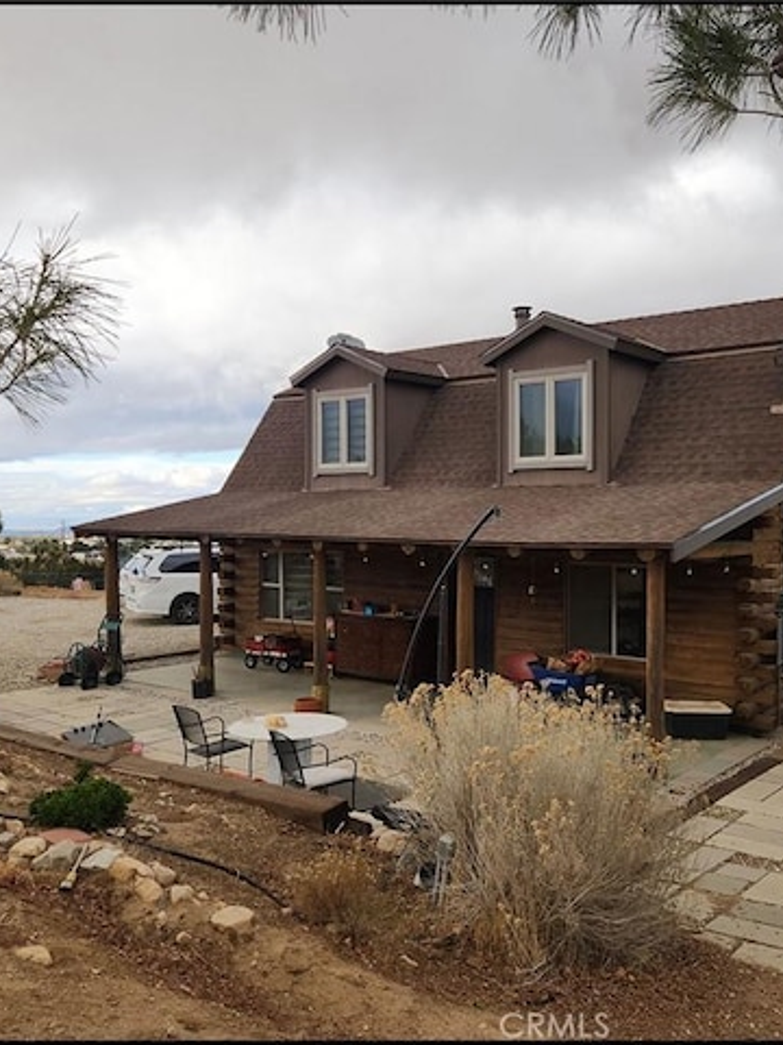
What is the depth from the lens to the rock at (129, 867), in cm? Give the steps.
Edge pixels: (109, 872), (148, 866)
Actual size across the view ~ 21.3 cm
Size in the image = sqrt((148 - 109)**2 + (872 - 866)**2) = 39 px
Focal length ~ 870 px
Distance = focal length * actual size / size in the image = 870 * 21.3 / 39 = 475.2 cm
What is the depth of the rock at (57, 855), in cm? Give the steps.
Edge pixels: (41, 872), (77, 842)
Actual size across the view ~ 26.3 cm
Size in the image = sqrt((77 - 41)**2 + (872 - 842)**2) = 47 px
Distance = focal length * actual size / size in the image = 870 * 26.3 / 47 = 486.8 cm
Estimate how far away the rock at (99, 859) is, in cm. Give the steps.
Edge pixels: (86, 871), (117, 846)
Actual size across the view ~ 22.0 cm
Size in the image = sqrt((117 - 86)**2 + (871 - 846)**2) = 40 px
Distance = focal length * actual size / size in the image = 870 * 22.0 / 40 = 478.5 cm
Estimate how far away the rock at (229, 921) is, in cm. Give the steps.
Edge pixels: (210, 916), (255, 922)
Actual size across the view ~ 21.8 cm
Size in the image = sqrt((255 - 210)**2 + (922 - 916)**2) = 45 px
Distance = focal length * actual size / size in the image = 870 * 21.8 / 45 = 421.5 cm
